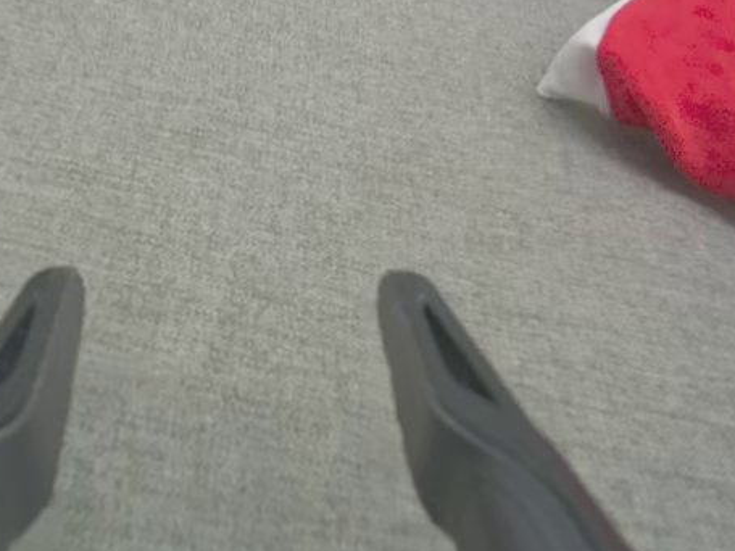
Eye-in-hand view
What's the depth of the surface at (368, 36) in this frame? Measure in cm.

Around 20.4cm

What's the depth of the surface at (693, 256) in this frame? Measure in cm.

Around 18.6cm

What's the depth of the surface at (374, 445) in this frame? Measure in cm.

Around 13.1cm

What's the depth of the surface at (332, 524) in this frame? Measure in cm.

Around 12.1cm

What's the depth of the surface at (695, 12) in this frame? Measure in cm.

Around 19.4cm

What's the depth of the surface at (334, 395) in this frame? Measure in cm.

Around 13.4cm

